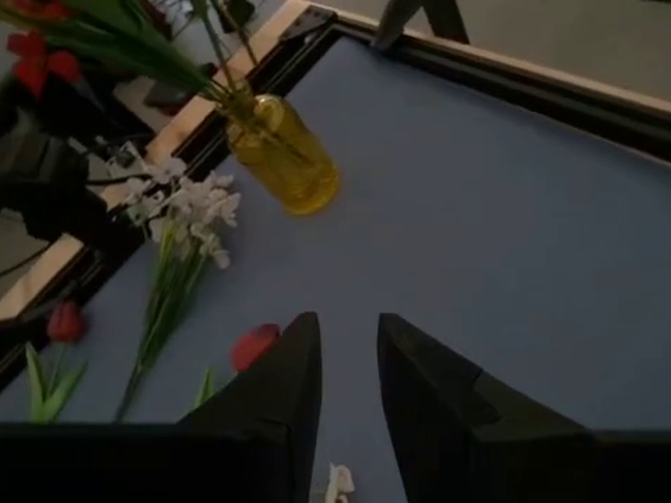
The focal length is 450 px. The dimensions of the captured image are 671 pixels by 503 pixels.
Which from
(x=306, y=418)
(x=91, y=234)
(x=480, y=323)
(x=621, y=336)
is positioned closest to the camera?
(x=306, y=418)

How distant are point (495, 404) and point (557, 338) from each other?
23.7 centimetres

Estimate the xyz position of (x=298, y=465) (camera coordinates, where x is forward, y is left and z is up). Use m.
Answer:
(0.072, 0.006, -0.034)

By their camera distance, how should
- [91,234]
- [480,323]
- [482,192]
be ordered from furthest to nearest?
[91,234], [482,192], [480,323]

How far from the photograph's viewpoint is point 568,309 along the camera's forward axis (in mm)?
279

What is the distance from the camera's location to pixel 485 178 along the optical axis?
1.155 ft

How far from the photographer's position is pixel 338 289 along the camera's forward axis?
1.197 feet

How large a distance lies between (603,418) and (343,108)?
1.165 ft

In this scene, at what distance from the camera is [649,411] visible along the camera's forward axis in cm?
23.8

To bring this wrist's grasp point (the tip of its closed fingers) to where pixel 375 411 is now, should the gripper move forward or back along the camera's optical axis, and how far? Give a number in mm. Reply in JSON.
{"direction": "forward", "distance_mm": 193}

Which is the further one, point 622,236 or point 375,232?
point 375,232

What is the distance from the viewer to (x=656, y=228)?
11.00 inches

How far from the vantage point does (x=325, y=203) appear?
41.6 cm

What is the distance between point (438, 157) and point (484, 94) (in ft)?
0.228

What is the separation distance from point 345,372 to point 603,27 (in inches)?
62.22

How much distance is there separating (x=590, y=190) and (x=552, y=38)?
146.9 cm

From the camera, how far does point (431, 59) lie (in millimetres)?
426

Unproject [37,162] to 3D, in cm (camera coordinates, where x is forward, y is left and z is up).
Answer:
(43.3, 29.9, 8.9)

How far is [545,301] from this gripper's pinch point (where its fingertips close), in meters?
0.219

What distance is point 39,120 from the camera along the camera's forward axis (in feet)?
2.549

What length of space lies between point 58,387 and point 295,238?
307mm

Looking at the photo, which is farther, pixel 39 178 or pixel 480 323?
pixel 39 178

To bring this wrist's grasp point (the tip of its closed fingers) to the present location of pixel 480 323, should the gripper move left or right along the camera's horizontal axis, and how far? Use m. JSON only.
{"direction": "right", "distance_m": 0.089}

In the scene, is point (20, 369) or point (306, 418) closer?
point (306, 418)

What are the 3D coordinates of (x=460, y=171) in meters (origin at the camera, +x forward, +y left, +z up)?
(0.366, -0.098, 0.064)

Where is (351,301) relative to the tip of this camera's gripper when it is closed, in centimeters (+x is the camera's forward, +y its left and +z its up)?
(24.5, -0.8, -1.9)

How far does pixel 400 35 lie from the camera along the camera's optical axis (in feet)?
1.522
